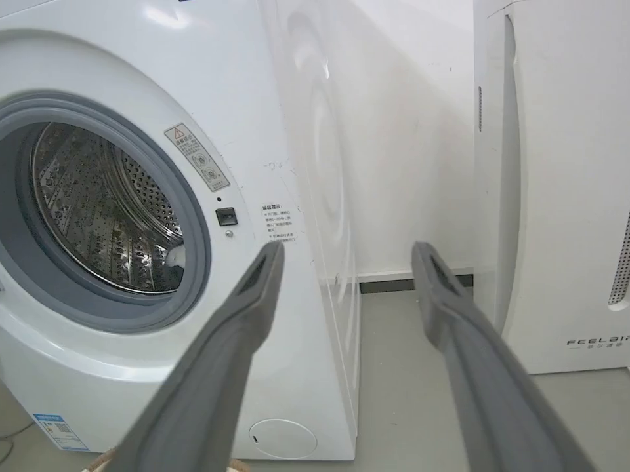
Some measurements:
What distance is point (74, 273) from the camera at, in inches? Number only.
22.2
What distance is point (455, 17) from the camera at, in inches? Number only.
26.6
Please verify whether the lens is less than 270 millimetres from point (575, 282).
nope
